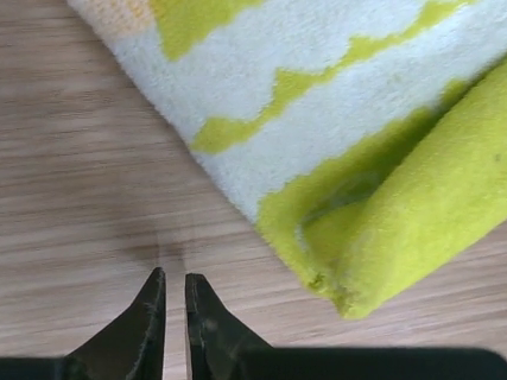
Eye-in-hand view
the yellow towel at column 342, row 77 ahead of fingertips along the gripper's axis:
2.5 cm
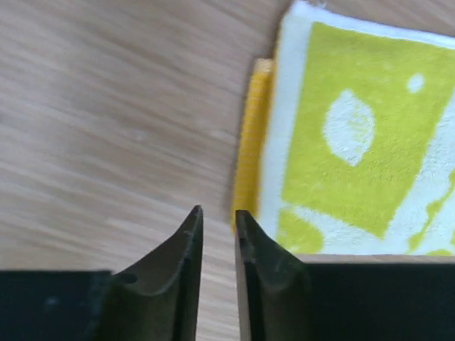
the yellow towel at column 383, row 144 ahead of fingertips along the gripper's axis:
6.0 cm
